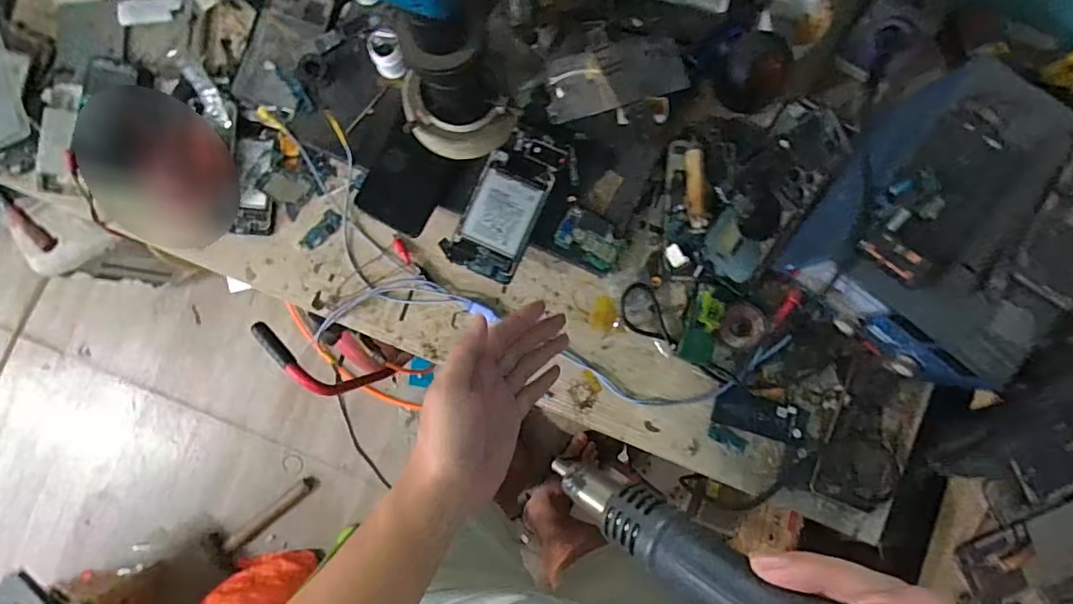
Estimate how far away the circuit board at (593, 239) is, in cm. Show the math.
Edges: (559, 223), (619, 258)
Actual size across the view ≈ 7.4 cm
Apparent size = √((619 − 559)² + (258 − 223)²) = 69 px
Focal length ≈ 530 px
Distance from the camera = focal length × actual size ÷ apparent size = 530 × 7.4 ÷ 69 = 56.8 cm
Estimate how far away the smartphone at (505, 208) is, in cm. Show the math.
Edges: (534, 135), (469, 270)
Actual size across the view ≈ 15.5 cm
Apparent size = √((534 − 469)² + (270 − 135)²) = 150 px
Distance from the camera = focal length × actual size ÷ apparent size = 530 × 15.5 ÷ 150 = 54.8 cm
